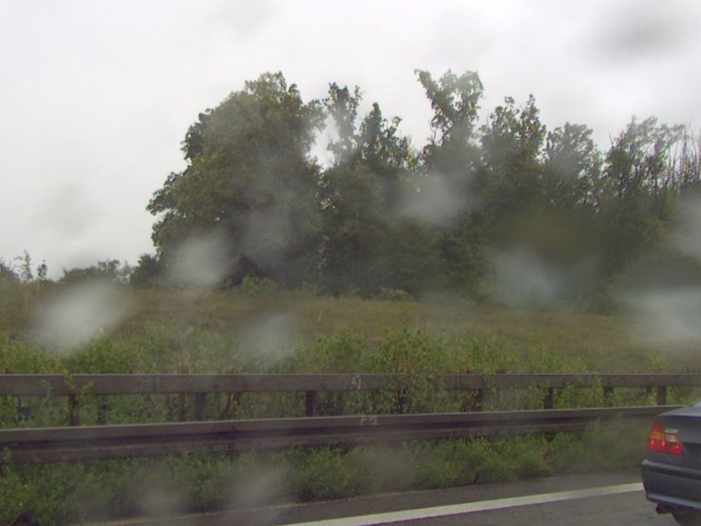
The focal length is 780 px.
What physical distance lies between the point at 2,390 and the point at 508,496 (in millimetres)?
4973

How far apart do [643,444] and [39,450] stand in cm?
486

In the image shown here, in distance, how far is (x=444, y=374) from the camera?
31.4ft

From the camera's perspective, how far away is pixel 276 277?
5646 cm

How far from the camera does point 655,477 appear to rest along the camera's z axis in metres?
6.16

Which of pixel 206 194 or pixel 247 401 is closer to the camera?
pixel 247 401

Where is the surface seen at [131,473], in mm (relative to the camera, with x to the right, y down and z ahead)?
(-1949, 1792, 6687)

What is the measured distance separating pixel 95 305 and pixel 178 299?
5145 mm

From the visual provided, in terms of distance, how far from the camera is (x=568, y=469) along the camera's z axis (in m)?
9.95

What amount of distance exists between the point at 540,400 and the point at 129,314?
2894 centimetres

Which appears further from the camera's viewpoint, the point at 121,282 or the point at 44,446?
the point at 121,282

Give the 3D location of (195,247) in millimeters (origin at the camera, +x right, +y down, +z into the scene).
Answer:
(-12769, -1339, 63648)

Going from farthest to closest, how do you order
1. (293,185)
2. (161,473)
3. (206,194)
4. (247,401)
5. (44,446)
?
(293,185) > (206,194) > (247,401) > (161,473) > (44,446)

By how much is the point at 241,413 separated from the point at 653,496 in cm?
388

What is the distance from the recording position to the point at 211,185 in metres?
55.6

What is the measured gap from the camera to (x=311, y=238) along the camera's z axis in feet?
223

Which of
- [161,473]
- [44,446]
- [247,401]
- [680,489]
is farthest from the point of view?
[247,401]

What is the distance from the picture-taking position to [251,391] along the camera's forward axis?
27.3 ft

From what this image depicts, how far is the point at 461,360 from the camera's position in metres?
10.1

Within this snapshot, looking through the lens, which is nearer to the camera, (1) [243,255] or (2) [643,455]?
(2) [643,455]

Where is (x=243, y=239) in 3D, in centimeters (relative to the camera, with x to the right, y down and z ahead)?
(-820, -181, 5978)

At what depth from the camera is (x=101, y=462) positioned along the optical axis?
6.65m

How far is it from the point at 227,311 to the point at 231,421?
1334 inches
